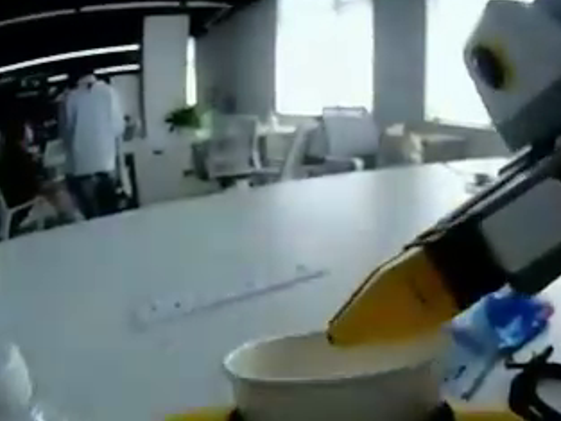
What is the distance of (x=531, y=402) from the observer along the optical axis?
24.4 centimetres

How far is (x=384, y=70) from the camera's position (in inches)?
119.33

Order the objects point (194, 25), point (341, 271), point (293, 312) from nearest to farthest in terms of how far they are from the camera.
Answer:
point (293, 312) → point (341, 271) → point (194, 25)

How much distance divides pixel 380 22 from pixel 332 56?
789mm

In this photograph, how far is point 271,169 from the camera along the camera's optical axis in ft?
10.397

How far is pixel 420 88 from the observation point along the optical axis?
9.012ft

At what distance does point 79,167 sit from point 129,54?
3.907 m

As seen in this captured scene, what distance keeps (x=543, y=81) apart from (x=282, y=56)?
468.3cm

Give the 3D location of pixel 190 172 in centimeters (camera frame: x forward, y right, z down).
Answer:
(330.2, -79.5, -33.8)

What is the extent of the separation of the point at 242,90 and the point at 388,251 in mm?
5113

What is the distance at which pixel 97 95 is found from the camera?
2182mm

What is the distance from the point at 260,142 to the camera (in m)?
3.398

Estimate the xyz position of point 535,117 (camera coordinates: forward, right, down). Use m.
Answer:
(0.136, 0.109, -0.044)

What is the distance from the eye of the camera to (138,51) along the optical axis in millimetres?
5189

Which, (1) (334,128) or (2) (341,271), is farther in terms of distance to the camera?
(1) (334,128)

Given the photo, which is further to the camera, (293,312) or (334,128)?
(334,128)

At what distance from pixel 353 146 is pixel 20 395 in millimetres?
2317

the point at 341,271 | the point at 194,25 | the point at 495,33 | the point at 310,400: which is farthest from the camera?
the point at 194,25

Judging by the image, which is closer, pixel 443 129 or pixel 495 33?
pixel 495 33

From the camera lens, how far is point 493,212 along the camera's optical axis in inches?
4.13

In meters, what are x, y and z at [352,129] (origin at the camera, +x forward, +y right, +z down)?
(2.400, 0.454, -0.526)

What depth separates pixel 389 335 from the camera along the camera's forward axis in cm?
12.4

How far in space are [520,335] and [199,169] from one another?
3.212 meters
